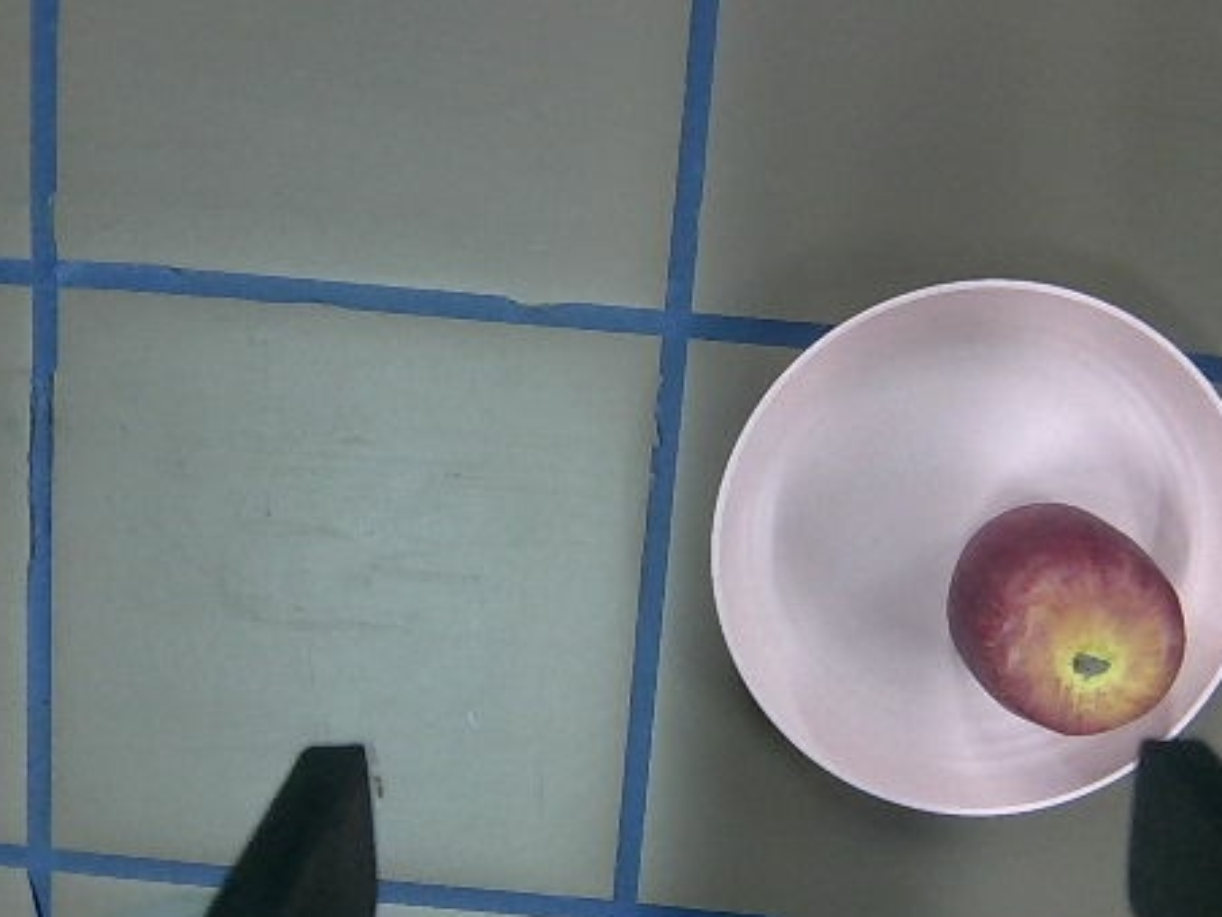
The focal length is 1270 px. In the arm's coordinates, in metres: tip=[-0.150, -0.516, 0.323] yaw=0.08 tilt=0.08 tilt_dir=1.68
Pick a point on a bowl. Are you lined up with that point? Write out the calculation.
Bowl: pixel (974, 398)
Spot straight below the gripper: (711, 461)
Gap right in the image ~ 0.098 m
Gap up in the image ~ 0.022 m
Image right, in the arm's axes = (cos(yaw), sin(yaw)) = (cos(0.08), sin(0.08)) = (0.997, 0.080)
Image up, in the arm's axes = (-sin(yaw), cos(yaw)) = (-0.080, 0.997)
Move = gap right * image right + gap up * image up = 0.098 * (0.997, 0.080) + 0.022 * (-0.080, 0.997) = (0.096, 0.030) m
Target = tip + move = (-0.150, -0.516) + (0.096, 0.030) = (-0.054, -0.486) m
Length of the move = sqrt(0.096**2 + 0.030**2) = 0.101 m
Lined up (within 0.02 m)? 0.101 >= 0.02, so no
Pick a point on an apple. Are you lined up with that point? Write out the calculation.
Apple: pixel (1063, 615)
Spot straight below the gripper: (711, 461)
Gap right in the image ~ 0.113 m
Gap up in the image ~ -0.044 m
Image right, in the arm's axes = (cos(yaw), sin(yaw)) = (cos(0.08), sin(0.08)) = (0.997, 0.080)
Image up, in the arm's axes = (-sin(yaw), cos(yaw)) = (-0.080, 0.997)
Move = gap right * image right + gap up * image up = 0.113 * (0.997, 0.080) + (-0.044) * (-0.080, 0.997) = (0.116, -0.035) m
Target = tip + move = (-0.150, -0.516) + (0.116, -0.035) = (-0.034, -0.551) m
Length of the move = sqrt(0.116**2 + (-0.035)**2) = 0.121 m
Lined up (within 0.02 m)? 0.121 >= 0.02, so no
